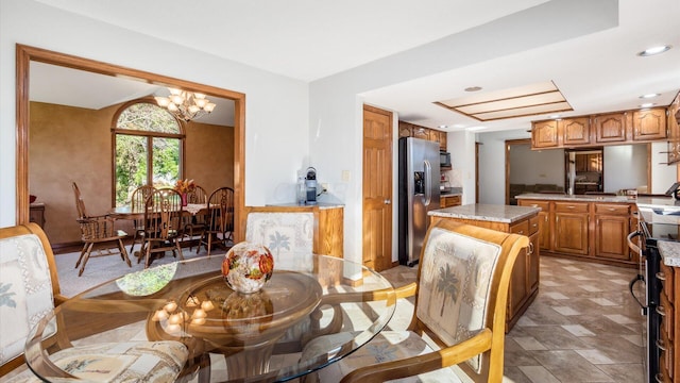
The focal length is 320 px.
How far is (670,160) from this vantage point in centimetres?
370

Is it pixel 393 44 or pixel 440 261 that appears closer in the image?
pixel 440 261

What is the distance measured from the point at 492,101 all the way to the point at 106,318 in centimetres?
418

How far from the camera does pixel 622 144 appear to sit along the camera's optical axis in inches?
165

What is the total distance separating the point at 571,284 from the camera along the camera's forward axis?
3365 millimetres

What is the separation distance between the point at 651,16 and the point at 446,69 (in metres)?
1.17

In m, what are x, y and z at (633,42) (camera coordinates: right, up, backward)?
(1.88, 0.96, -2.02)

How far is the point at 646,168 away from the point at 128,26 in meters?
6.22

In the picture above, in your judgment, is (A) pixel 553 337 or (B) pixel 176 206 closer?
(A) pixel 553 337

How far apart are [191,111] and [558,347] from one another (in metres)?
5.08

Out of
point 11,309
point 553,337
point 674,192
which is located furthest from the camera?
point 674,192

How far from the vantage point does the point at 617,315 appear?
261cm

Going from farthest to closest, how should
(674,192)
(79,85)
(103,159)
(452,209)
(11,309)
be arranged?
(103,159)
(79,85)
(674,192)
(452,209)
(11,309)

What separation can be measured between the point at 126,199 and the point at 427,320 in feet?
21.0

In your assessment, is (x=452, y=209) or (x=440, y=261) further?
(x=452, y=209)

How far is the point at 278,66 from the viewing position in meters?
3.18

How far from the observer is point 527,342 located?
2211 mm

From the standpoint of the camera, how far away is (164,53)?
2605mm

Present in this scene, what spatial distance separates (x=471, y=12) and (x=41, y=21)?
2841 millimetres

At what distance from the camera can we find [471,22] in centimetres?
229

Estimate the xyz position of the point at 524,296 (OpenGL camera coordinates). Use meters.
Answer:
(1.55, -0.88, -2.66)

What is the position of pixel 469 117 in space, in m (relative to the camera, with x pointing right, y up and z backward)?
(1.87, 1.07, -4.56)

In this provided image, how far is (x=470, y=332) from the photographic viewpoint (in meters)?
1.10
